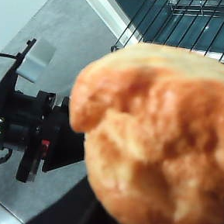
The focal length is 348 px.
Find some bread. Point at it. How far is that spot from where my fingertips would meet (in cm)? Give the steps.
Where the fingertips would meet: pixel (163, 159), depth ≈ 12.3 cm
Bread: pixel (171, 147), depth ≈ 7.5 cm
Forward = object depth - fingertip depth = 7.5 - 12.3 = -4.8 cm
Right of the fingertips ≈ 0.1 cm
Down from the fingertips ≈ -1.4 cm
Distance = √(forward² + right² + down²) = √((-4.8)² + 0.1² + (-1.4)²) = 5.0 cm
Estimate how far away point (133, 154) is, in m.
0.07
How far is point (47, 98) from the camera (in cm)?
38.5
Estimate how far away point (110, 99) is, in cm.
7.8
